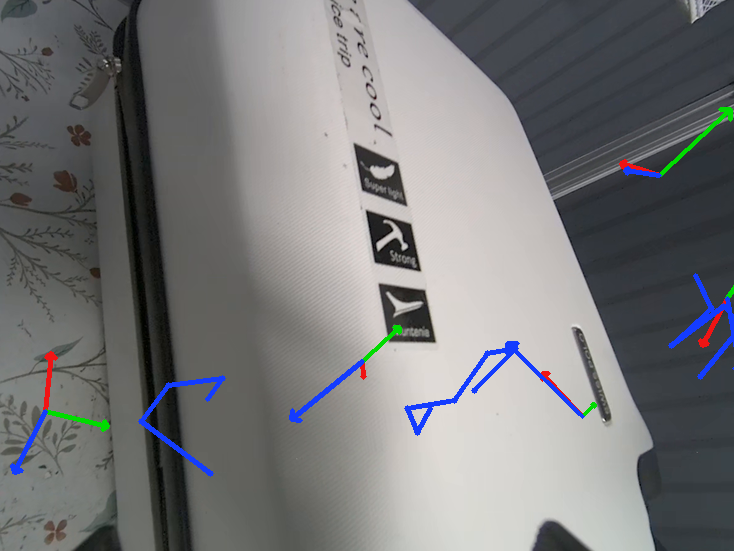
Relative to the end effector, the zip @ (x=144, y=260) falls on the left.
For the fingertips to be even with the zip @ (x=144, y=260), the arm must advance 12.6 cm.
